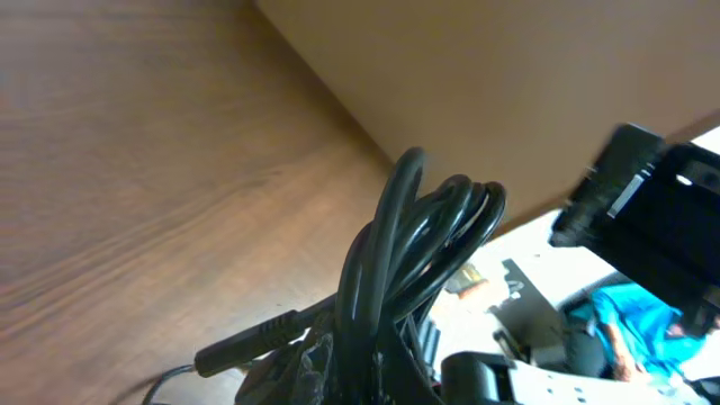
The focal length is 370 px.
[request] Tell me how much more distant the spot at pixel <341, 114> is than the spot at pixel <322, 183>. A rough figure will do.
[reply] Approx. 22 cm.
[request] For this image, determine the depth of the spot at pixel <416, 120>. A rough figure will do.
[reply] Approx. 86 cm.
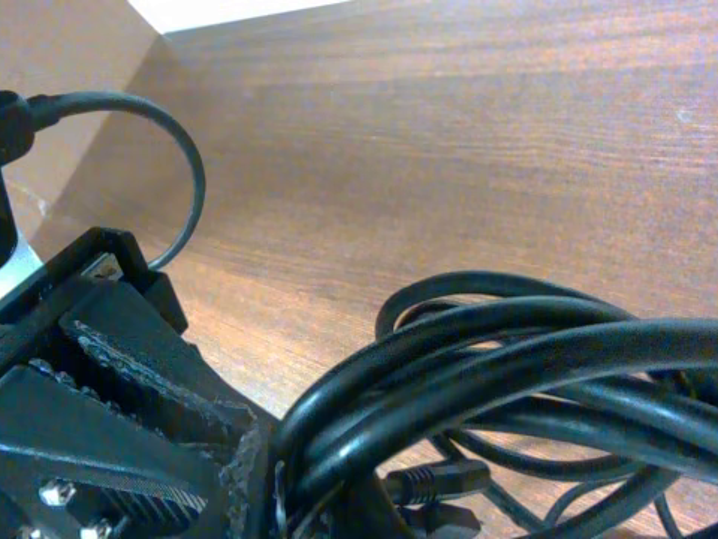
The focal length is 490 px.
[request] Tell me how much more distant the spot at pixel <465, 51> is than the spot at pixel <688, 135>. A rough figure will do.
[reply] Approx. 14 cm.
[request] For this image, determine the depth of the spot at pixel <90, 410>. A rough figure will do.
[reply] Approx. 10 cm.
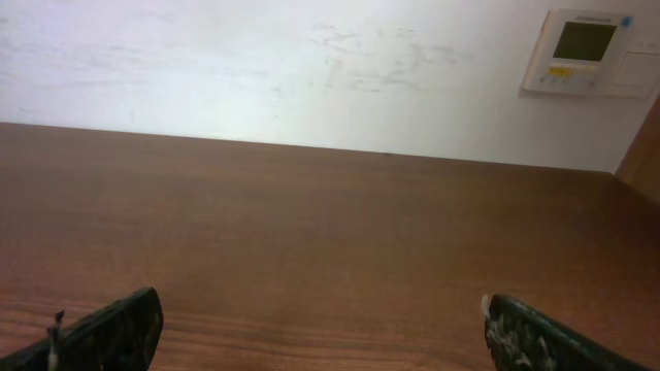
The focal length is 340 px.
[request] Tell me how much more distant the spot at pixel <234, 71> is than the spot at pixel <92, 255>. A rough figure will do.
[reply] Approx. 22 cm.
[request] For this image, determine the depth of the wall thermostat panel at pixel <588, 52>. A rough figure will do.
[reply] Approx. 54 cm.
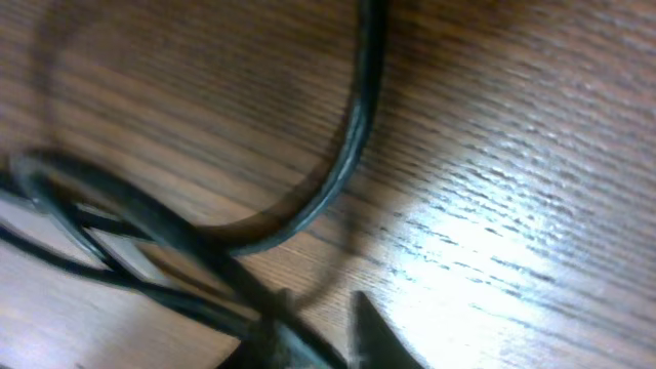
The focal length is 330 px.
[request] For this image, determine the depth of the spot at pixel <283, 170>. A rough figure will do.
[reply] Approx. 9 cm.
